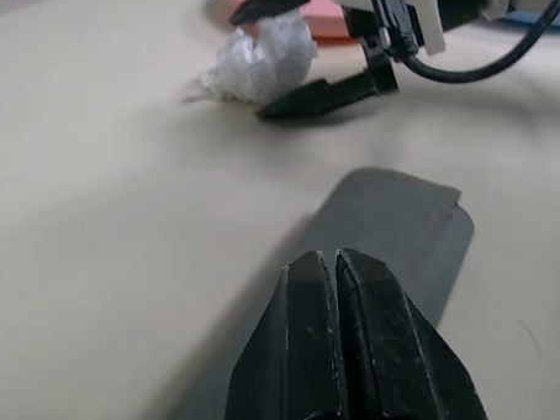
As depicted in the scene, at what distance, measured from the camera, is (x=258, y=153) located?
26.8 centimetres

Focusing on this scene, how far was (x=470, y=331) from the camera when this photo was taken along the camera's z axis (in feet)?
0.581

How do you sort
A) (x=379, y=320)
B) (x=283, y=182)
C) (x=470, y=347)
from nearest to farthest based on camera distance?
1. (x=379, y=320)
2. (x=470, y=347)
3. (x=283, y=182)

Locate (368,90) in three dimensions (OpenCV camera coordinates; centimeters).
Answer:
(5.0, -6.7, 27.5)

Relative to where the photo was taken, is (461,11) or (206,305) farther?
(461,11)

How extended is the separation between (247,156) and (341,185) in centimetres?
7.8

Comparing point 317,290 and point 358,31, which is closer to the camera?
point 317,290

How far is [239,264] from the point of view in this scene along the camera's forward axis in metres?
0.206

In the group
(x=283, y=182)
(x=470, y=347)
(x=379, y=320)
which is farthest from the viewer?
(x=283, y=182)

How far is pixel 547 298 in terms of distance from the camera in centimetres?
18.7

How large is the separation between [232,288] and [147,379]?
0.160 ft

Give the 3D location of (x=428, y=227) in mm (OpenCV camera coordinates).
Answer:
(55, 7, 180)

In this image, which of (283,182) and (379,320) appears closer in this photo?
(379,320)

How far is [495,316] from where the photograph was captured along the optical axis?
0.182 metres

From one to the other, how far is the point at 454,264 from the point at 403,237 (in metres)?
0.023

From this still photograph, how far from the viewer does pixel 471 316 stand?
0.599ft

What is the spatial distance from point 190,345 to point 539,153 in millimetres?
210

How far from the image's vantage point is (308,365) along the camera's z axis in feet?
0.206

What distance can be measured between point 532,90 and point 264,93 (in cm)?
17.5

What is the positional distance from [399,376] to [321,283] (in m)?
0.022

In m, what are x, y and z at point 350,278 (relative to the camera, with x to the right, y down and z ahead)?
(0.012, 0.011, 0.081)

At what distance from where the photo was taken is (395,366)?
6.3 centimetres

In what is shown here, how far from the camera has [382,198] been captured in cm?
19.3
